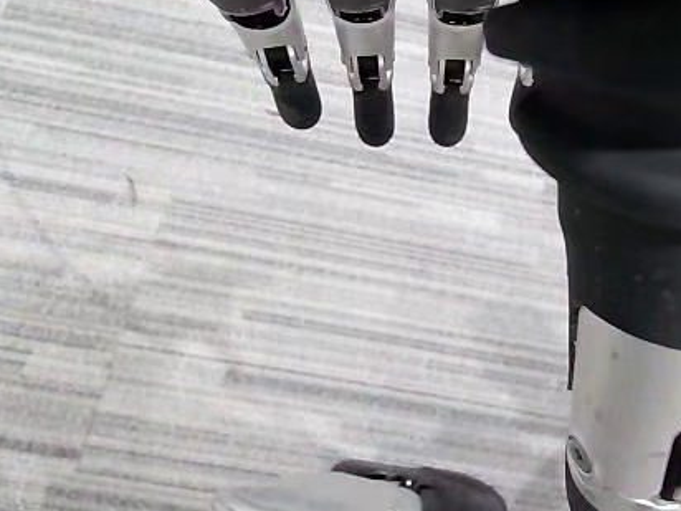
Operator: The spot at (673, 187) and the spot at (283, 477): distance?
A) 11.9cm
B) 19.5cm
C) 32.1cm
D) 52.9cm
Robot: D) 52.9cm
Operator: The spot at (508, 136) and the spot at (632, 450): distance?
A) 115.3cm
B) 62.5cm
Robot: B) 62.5cm
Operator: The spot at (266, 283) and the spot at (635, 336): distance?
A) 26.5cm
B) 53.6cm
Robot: B) 53.6cm
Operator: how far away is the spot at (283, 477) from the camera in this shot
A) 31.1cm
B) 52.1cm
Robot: B) 52.1cm
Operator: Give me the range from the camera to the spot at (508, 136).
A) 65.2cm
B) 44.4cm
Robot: A) 65.2cm
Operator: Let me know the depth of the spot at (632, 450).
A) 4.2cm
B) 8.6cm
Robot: B) 8.6cm
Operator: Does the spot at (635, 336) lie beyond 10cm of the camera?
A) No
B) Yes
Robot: A) No
